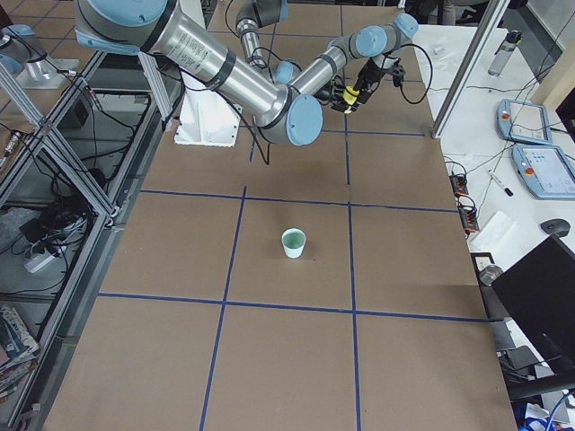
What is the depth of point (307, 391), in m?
0.886
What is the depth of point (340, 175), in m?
1.319
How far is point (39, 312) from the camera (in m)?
1.725
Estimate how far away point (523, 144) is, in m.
1.561
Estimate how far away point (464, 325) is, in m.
0.981
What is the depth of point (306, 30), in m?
1.971
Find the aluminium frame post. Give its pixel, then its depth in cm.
(492, 15), 101.6 cm
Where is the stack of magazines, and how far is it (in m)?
(19, 348), 1.524 m
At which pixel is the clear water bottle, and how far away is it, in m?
(514, 37), 1.743 m
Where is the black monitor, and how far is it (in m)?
(537, 289), 0.827 m
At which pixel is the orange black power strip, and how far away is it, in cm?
(465, 207), 130.0 cm
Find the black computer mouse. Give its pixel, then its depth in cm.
(561, 227), 127.6 cm
